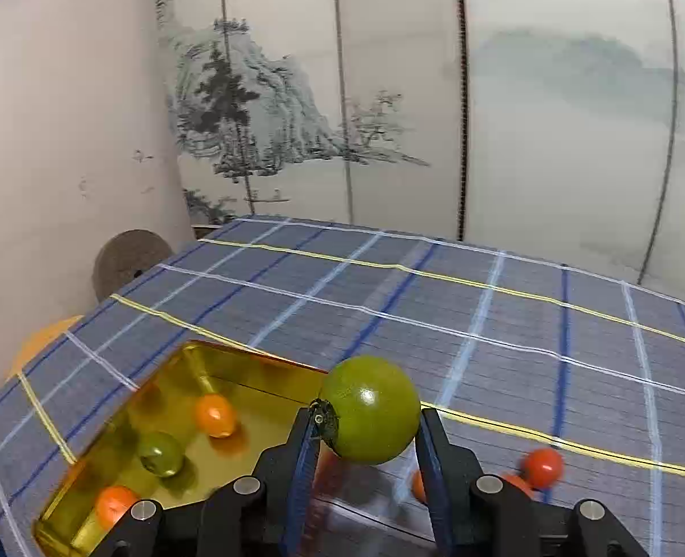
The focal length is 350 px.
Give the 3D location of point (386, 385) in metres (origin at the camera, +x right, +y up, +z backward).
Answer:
(0.014, -0.033, -0.105)

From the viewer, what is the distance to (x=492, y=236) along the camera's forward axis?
84.5 centimetres

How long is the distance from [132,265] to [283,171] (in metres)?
0.895

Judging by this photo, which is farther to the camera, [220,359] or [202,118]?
[202,118]

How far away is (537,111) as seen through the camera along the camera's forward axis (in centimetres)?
64.1

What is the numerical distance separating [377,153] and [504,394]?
3.038 feet

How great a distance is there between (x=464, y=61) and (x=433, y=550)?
88.5 centimetres

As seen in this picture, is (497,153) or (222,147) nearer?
(497,153)

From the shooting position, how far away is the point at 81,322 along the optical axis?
1.518ft

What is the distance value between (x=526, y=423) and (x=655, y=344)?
0.780ft

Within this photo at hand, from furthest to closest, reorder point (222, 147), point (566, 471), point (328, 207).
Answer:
point (222, 147), point (328, 207), point (566, 471)

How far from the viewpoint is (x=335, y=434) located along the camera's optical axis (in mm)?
99

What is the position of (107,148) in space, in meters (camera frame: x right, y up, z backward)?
(-1.153, 0.677, -1.365)

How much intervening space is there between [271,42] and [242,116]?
346 millimetres

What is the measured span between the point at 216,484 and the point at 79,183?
5.519ft

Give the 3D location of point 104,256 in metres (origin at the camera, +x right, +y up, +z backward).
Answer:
(-1.146, 0.147, -1.415)

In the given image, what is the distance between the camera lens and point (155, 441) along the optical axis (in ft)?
0.732

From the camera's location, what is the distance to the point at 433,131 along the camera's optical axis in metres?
0.846

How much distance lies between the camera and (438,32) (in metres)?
0.693

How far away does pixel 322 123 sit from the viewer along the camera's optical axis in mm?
1177

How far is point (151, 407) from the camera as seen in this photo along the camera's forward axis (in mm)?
263

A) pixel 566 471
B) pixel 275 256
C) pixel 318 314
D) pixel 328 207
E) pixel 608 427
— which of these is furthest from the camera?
pixel 328 207

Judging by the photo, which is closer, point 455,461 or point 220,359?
point 455,461
